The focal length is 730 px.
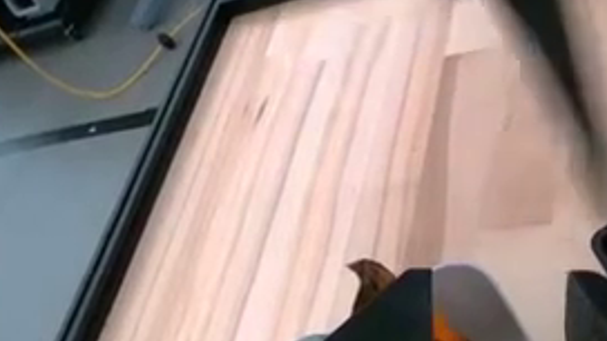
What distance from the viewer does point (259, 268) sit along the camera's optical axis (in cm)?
50.7

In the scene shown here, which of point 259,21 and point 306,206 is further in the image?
point 259,21

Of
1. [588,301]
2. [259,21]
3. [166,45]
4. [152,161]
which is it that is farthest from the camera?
[166,45]

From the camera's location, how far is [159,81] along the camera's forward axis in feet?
8.443

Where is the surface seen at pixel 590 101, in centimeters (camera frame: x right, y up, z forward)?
(6.0, 1.5, 14.5)

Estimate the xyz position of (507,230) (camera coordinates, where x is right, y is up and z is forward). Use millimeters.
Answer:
(119, -35, 407)

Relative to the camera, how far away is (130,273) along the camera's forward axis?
1.920 feet

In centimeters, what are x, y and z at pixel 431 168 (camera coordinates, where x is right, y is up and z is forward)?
(8.5, 0.2, 46.8)

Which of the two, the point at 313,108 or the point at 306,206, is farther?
the point at 313,108

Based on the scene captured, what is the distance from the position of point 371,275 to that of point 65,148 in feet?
8.193

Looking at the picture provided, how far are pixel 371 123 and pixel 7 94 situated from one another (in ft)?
9.588

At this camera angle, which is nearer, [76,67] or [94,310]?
[94,310]

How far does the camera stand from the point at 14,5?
3.020 m

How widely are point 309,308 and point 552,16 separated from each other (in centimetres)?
34.2

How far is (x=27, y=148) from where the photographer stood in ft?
9.189

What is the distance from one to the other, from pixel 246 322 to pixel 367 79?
0.203 meters

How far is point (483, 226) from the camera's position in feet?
1.376

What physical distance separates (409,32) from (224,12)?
0.742 feet

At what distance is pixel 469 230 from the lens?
0.423 metres

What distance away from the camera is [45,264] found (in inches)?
90.66

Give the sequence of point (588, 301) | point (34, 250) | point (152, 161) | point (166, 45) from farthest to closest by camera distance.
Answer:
point (166, 45)
point (34, 250)
point (152, 161)
point (588, 301)

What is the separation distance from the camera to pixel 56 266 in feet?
7.429

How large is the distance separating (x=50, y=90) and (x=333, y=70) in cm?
258.0
